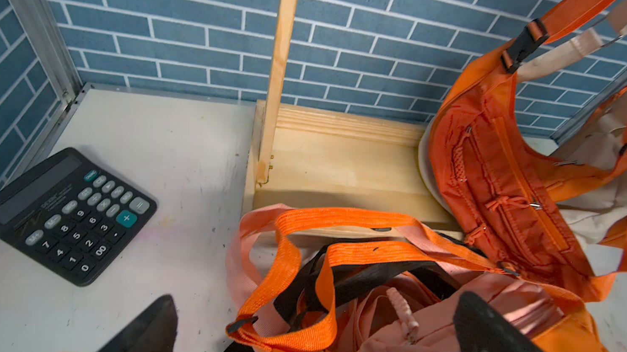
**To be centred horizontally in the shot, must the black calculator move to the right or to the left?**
right

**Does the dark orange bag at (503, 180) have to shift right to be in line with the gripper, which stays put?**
No.

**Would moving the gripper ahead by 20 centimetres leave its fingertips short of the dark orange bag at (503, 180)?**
Yes.

